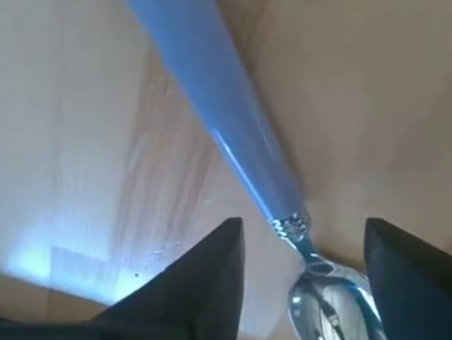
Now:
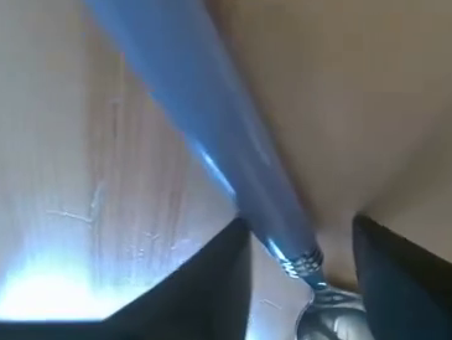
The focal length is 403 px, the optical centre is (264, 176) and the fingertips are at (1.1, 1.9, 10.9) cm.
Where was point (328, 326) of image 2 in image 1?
[318, 294]
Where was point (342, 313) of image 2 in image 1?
[332, 282]
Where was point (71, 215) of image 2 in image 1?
[110, 165]
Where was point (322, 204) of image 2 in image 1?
[313, 176]
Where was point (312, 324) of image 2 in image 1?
[303, 290]
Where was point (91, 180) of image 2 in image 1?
[133, 137]
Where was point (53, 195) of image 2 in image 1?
[98, 148]
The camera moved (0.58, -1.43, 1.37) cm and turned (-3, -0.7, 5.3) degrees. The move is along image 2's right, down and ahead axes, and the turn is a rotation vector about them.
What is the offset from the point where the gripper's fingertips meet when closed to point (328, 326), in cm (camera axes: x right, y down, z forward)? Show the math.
Match in image 1: (318, 294)
Lens distortion: small
With the camera's turn undone = (318, 294) rotated by (3, 0.7, -5.3) degrees = (332, 266)
Parallax in y = 266 - 326 = -60 px
Pixels from centre = 266 - 176 = 90 px
Depth = (focal length × move down - pixels from centre × move ahead) / parallax = (403 × (-1.43) - 90 × 1.37) / (-60) = (-576.29 - 123.3) / (-60) = -699.59 / (-60) = 11.7 cm
Right of the camera = (x - centre x) × depth / focal length = (328 - 264) × 11.7 / 403 = 1.9 cm
Down from the camera = (y - centre y) × depth / focal length = (326 - 176) × 11.7 / 403 = 4.4 cm
Offset = (right, down, depth) - fingertips = (1.9, 4.4, 11.7) - (1.1, 1.9, 10.9) = (0.8, 2.5, 0.8) cm
Is that point where the fingertips would close? no
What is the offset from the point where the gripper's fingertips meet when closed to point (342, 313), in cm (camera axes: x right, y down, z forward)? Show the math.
Match in image 1: (332, 282)
Lens distortion: small
With the camera's turn undone = (332, 282) rotated by (3, 0.7, -5.3) degrees = (345, 253)
Parallax in y = 253 - 313 = -60 px
Pixels from centre = 253 - 176 = 77 px
Depth = (focal length × move down - pixels from centre × move ahead) / parallax = (403 × (-1.43) - 77 × 1.37) / (-60) = (-576.29 - 105.49) / (-60) = -681.78 / (-60) = 11.4 cm
Right of the camera = (x - centre x) × depth / focal length = (342 - 264) × 11.4 / 403 = 2.2 cm
Down from the camera = (y - centre y) × depth / focal length = (313 - 176) × 11.4 / 403 = 3.9 cm
Offset = (right, down, depth) - fingertips = (2.2, 3.9, 11.4) - (1.1, 1.9, 10.9) = (1.1, 2.0, 0.5) cm
Is that point where the fingertips would close? no
